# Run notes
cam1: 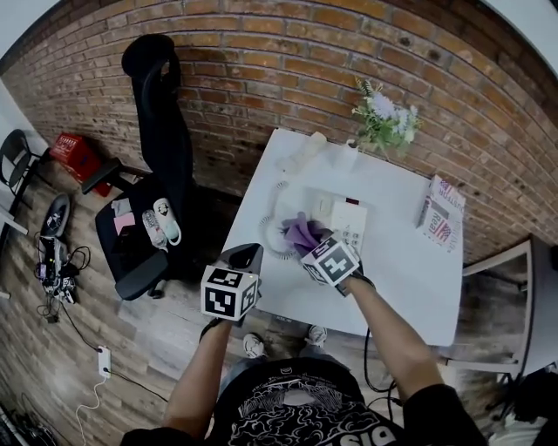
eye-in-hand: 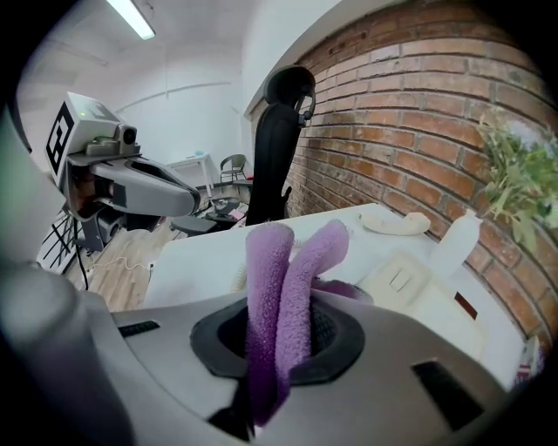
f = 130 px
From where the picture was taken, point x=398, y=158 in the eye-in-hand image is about 284 millimetres away.
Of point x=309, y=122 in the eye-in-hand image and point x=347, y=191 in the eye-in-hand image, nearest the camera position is point x=347, y=191 in the eye-in-hand image.
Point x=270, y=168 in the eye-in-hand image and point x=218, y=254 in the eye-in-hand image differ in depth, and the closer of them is point x=218, y=254 in the eye-in-hand image.
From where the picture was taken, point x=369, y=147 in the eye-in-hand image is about 364 millimetres away.
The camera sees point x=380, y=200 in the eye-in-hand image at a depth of 375 millimetres.
